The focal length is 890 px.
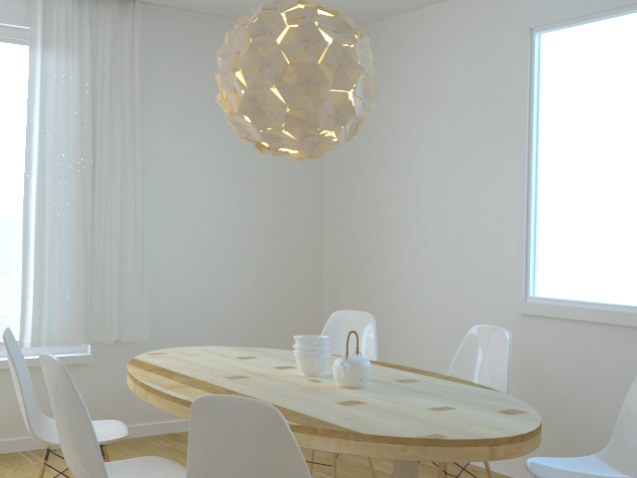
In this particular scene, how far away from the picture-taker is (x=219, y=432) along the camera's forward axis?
7.31 ft

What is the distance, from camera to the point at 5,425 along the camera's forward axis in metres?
5.10

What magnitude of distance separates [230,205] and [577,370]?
8.31 ft

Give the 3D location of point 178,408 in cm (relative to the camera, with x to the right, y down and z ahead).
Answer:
(-49, 59, 308)

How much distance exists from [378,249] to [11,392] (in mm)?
2418

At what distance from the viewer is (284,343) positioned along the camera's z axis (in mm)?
6168

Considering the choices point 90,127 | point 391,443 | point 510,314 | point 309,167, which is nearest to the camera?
point 391,443

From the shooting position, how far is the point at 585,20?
14.5 feet

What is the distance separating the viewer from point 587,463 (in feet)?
10.9

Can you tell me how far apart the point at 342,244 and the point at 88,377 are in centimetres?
191

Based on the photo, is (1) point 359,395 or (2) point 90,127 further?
(2) point 90,127

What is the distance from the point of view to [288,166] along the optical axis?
20.2 feet

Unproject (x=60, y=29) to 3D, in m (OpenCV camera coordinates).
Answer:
(-1.51, -1.22, 5.17)

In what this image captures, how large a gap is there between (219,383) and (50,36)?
2.76 m

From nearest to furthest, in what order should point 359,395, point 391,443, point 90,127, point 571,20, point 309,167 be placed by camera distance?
point 391,443
point 359,395
point 571,20
point 90,127
point 309,167

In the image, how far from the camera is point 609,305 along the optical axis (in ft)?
14.0

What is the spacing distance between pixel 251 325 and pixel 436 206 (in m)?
1.55

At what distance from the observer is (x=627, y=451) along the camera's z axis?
328cm

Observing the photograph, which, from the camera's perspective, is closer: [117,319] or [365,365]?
[365,365]

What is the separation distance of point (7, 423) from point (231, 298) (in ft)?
5.29

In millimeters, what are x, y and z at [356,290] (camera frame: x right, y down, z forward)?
(254, 346, 6005)

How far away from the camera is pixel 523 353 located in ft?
15.6

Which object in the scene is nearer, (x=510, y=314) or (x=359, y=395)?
(x=359, y=395)
